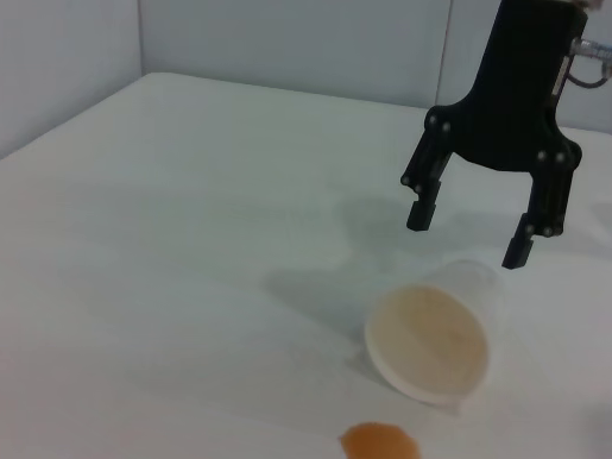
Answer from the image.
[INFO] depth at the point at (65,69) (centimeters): 73.0
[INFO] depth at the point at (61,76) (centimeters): 72.5
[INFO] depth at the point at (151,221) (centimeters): 57.2
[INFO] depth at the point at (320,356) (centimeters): 44.3
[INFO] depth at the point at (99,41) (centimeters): 78.8
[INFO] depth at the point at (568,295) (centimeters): 53.4
